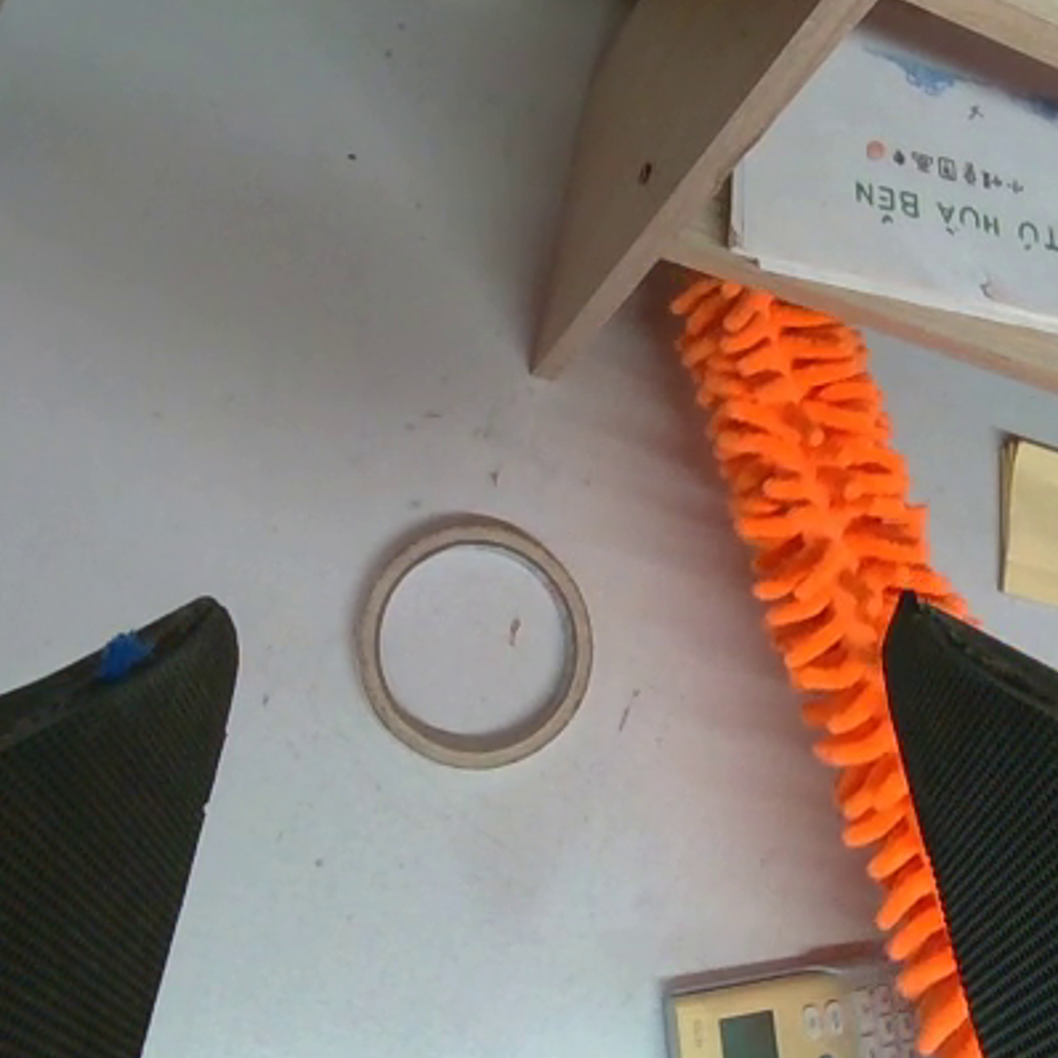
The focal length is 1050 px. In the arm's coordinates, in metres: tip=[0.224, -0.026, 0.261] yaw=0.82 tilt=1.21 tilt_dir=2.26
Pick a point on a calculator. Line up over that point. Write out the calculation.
Calculator: at (785, 1048)
Spot straight below the gripper: (333, 748)
Error right in the picture ≈ 0.170 m
Error up in the picture ≈ -0.108 m
Picture right, in the arm's axes = (cos(yaw), sin(yaw)) = (cos(0.82), sin(0.82)) = (0.682, 0.731)
Picture up, in the arm's axes = (-sin(yaw), cos(yaw)) = (-0.731, 0.682)
Move = error right × picture right + error up × picture up = 0.170 × (0.682, 0.731) + (-0.108) × (-0.731, 0.682) = (0.195, 0.051) m
New position = tip + move = (0.224, -0.026) + (0.195, 0.051) = (0.419, 0.025) m
Length of the move = √(0.195² + 0.051²) = 0.202 m
Lined up to begin with (within 0.02 m)? 0.202 ≥ 0.02, so no
